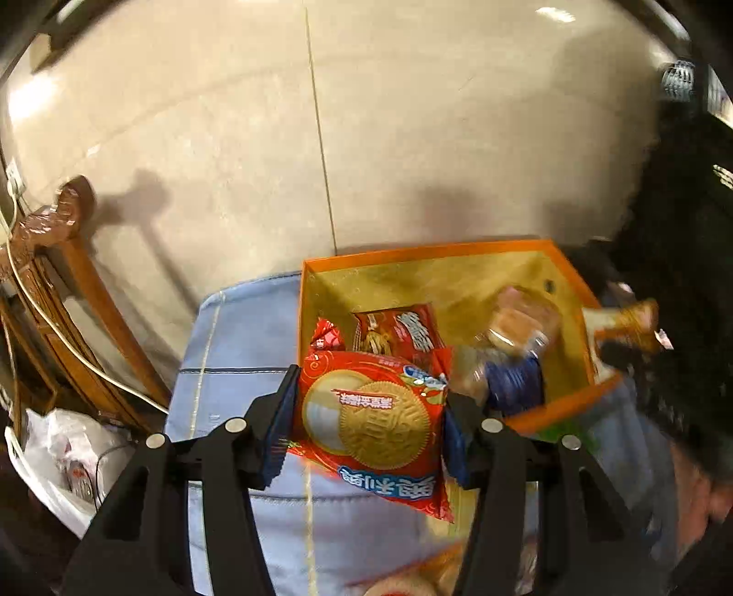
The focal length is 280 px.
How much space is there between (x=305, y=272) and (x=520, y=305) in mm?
263

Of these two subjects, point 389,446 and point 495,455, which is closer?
point 495,455

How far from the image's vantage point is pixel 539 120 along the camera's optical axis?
232 millimetres

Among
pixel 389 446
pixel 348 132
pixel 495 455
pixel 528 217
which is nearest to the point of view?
pixel 495 455

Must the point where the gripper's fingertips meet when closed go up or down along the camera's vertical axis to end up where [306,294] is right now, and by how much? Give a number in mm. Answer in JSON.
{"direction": "up", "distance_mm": 45}

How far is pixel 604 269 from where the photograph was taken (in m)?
0.305

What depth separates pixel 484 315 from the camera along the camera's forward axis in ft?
1.137

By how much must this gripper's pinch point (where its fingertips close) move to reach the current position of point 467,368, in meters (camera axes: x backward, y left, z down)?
(-0.158, -0.113, 0.035)

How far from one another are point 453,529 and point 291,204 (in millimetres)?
392

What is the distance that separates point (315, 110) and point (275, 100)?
1.72 inches

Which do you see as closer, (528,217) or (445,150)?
(445,150)

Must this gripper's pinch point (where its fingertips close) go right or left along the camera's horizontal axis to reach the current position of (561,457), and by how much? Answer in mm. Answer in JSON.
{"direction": "right", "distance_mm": 57}

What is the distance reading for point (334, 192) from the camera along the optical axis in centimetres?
31.1

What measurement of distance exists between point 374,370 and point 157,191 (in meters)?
0.369

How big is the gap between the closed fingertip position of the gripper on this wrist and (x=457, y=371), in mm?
189

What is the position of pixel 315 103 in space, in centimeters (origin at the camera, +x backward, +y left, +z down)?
(-23.0, 4.9, -20.2)

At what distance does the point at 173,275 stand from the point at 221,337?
0.153 meters

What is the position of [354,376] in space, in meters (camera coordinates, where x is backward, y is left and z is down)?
(-0.096, 0.003, 0.025)

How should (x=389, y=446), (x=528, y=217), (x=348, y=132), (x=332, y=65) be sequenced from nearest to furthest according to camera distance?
(x=389, y=446) → (x=332, y=65) → (x=348, y=132) → (x=528, y=217)

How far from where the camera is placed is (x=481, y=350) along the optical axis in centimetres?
30.6

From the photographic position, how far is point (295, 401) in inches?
3.88

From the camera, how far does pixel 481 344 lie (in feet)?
1.056

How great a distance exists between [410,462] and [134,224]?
449mm

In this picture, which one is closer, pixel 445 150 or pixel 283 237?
pixel 445 150

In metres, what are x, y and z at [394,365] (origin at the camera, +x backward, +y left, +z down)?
(-0.097, -0.011, 0.021)

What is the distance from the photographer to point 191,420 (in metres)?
0.270

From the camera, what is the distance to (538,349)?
29.1 cm
